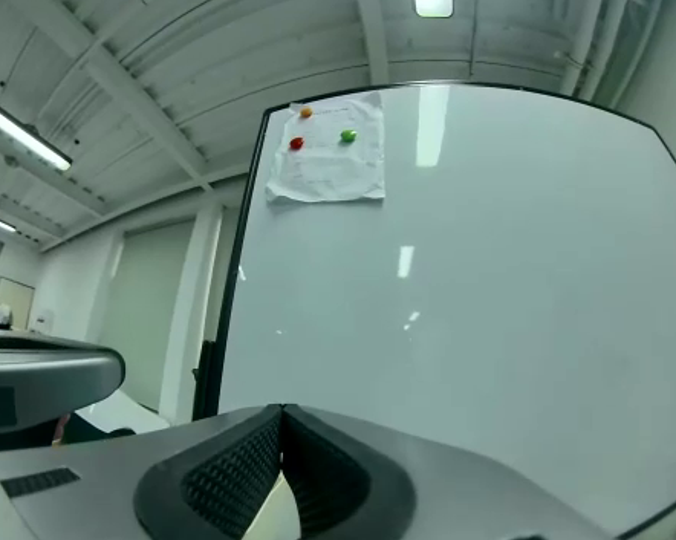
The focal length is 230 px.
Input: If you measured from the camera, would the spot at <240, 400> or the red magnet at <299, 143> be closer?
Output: The spot at <240, 400>.
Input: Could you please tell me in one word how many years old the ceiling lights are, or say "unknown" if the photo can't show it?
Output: Unknown
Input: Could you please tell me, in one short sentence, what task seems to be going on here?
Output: The robot seems to be working with magnets and a sheet of paper on a whiteboard.
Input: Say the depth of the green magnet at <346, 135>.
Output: About 41 cm.
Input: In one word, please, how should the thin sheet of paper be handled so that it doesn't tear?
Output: Gently
